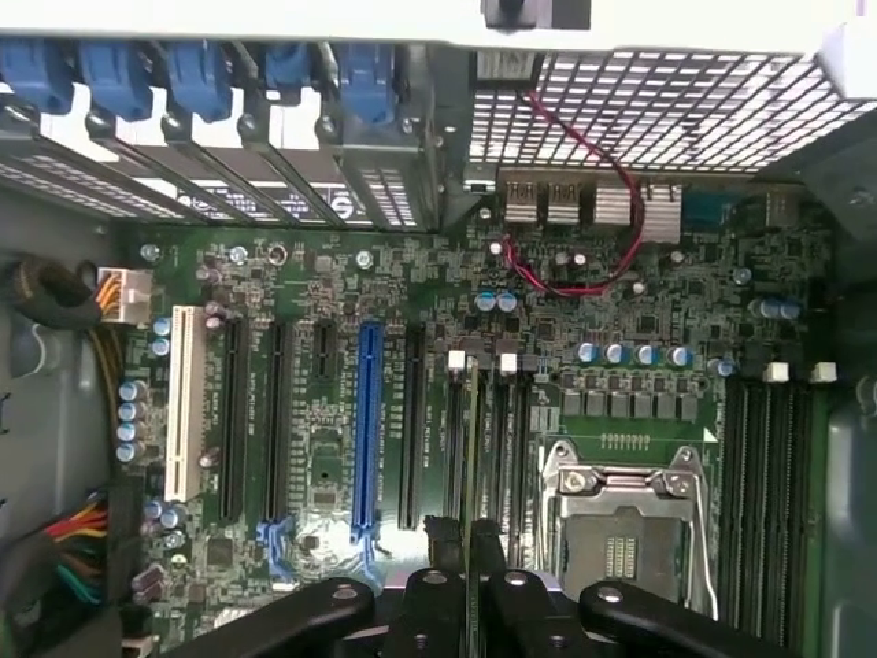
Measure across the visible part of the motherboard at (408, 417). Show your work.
Physical size ≈ 31.3 cm
Edge pixels: (128, 418), (824, 417)
Apparent size = √((824 - 128)² + (418 - 417)²) = 696 px
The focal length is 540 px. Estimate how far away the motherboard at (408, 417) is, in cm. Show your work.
Distance = focal length × physical size / apparent size = 540 × 31.3 / 696 = 24.3 cm
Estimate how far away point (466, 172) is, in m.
0.21
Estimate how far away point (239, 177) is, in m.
0.17
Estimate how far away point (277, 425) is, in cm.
24.2
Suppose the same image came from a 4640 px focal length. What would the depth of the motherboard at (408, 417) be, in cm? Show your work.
Distance = focal length × physical size / apparent size = 4640 × 31.3 / 696 = 208.7 cm
